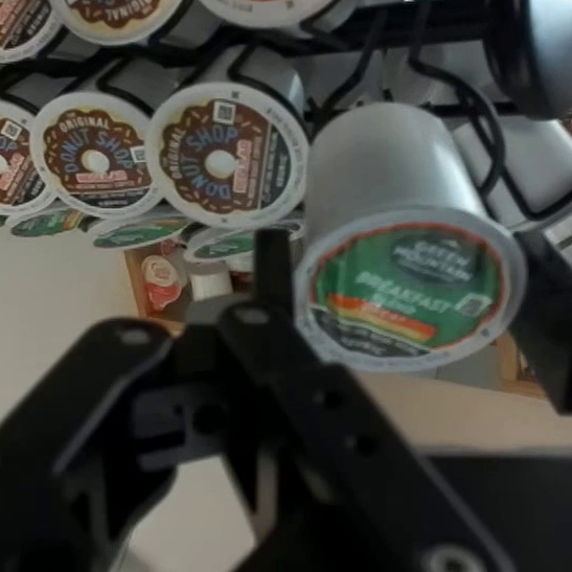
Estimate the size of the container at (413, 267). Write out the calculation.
Physical span ≈ 5.8 cm
Edge pixels: (398, 371), (431, 115)
Span in pixels = √((431 − 398)² + (371 − 115)²) = 258 px
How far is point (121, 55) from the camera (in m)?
0.271
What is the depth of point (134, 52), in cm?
26.8
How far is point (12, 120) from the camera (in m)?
0.282
